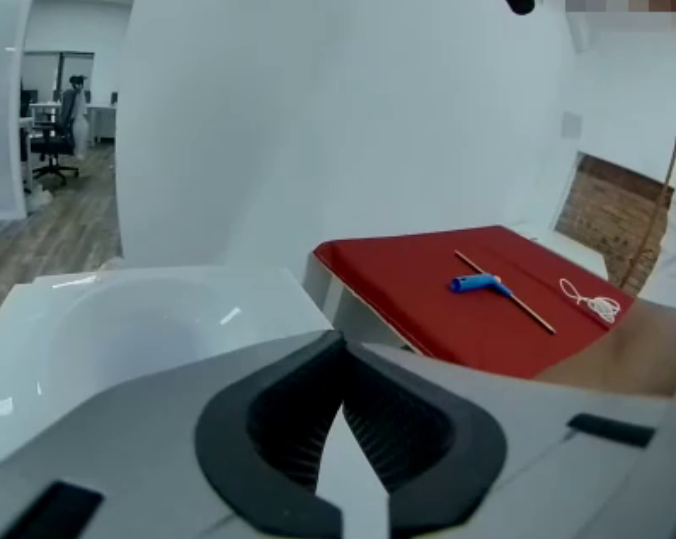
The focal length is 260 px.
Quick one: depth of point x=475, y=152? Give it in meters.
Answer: roughly 0.765 m
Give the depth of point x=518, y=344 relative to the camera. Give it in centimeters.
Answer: roughly 41.9 cm
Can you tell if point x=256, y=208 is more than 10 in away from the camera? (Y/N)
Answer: Y
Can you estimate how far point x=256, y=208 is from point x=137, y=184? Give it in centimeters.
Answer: roughly 20.3 cm
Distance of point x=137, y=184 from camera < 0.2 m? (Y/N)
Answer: N
